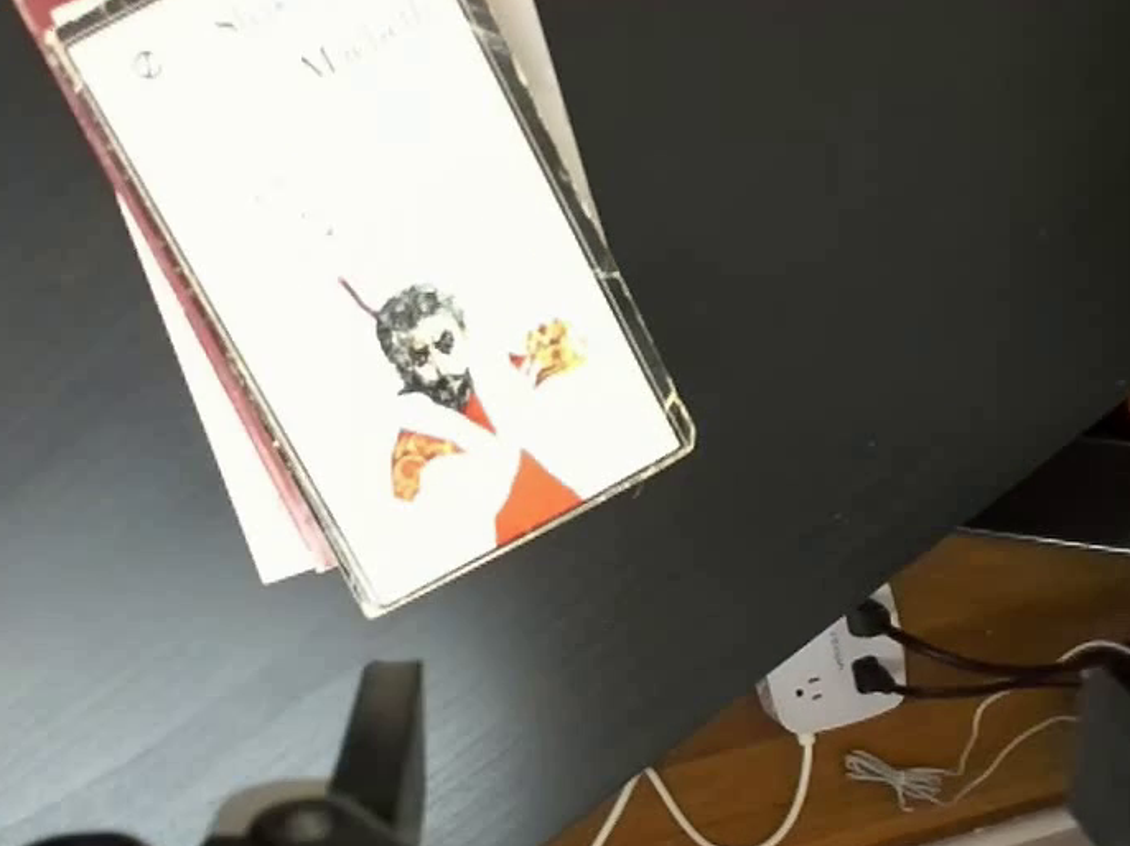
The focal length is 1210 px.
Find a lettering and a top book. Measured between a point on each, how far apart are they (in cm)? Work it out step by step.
Lettering: at (368, 43), depth: about 35.5 cm
Top book: at (312, 298), depth: about 36.2 cm
Offset in the image plane: about 7.6 cm
Depth offset = 36.2 - 35.5 = 0.7 cm
Total distance = sqrt(offset in the image plane^2 + depth offset^2) = sqrt(7.6^2 + 0.7^2) = 7.6 cm
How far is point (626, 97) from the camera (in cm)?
37.6
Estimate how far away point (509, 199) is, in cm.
36.8
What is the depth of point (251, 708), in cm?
38.8
